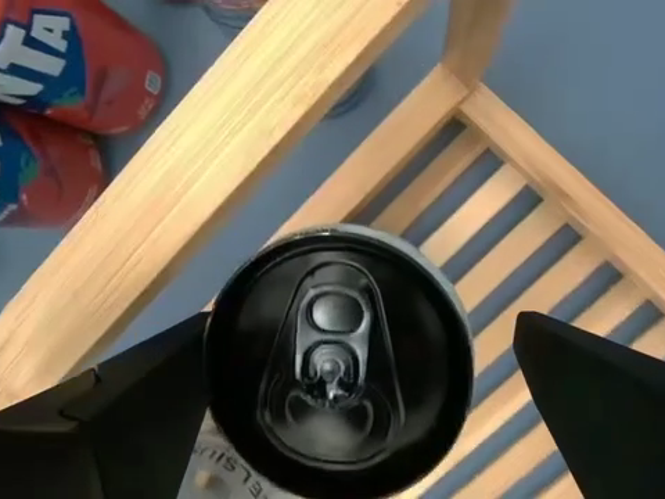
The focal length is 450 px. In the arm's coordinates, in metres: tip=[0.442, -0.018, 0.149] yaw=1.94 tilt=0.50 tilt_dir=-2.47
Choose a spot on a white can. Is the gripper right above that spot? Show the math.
White can: pixel (337, 363)
Going straight down, the gripper lands at: (368, 331)
Gap right in the image ≈ -0.004 m
Gap up in the image ≈ -0.005 m
Image right, in the arm's axes = (cos(yaw), sin(yaw)) = (cos(1.94), sin(1.94)) = (-0.361, 0.933)
Image up, in the arm's axes = (-sin(yaw), cos(yaw)) = (-0.933, -0.361)
Move = gap right * image right + gap up * image up = -0.004 * (-0.361, 0.933) + (-0.005) * (-0.933, -0.361) = (0.006, -0.002) m
Target = tip + move = (0.442, -0.018) + (0.006, -0.002) = (0.448, -0.020) m
Length of the move = sqrt(0.006^2 + (-0.002)^2) = 0.006 m
Lined up (within 0.02 m)? 0.006 < 0.02, so yes
